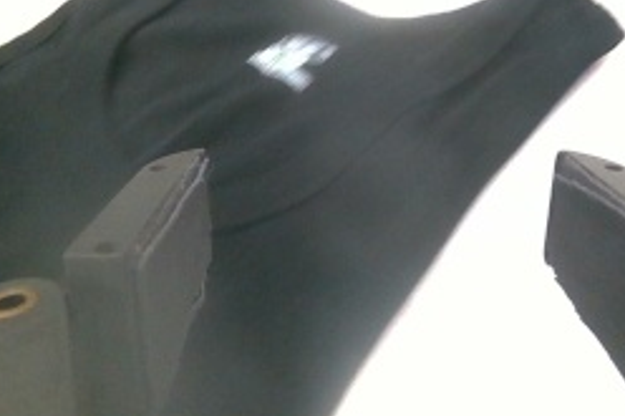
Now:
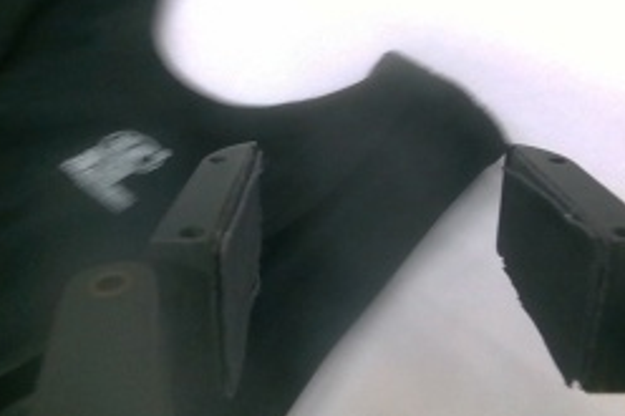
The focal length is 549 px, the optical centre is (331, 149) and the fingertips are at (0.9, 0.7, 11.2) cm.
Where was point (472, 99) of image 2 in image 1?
[593, 9]
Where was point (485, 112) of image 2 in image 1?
[605, 19]
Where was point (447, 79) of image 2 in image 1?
out of view
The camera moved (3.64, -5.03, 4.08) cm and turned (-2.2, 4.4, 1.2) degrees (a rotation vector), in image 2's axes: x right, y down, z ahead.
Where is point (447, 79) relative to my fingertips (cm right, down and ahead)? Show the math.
Match in image 1: out of view, so can't triangulate
Depth ≈ 17.7 cm
Right of the camera = (x - centre x) * depth / focal length = (447 - 331) * 17.7 / 549 = 3.7 cm
Down from the camera = (y - centre y) * depth / focal length = (79 - 149) * 17.7 / 549 = -2.3 cm
From the fingertips = (right, down, depth) - fingertips = (3.7, -2.3, 17.7) - (0.9, 0.7, 11.2) = (2.8, -3.0, 6.5) cm
Between the fingers? no
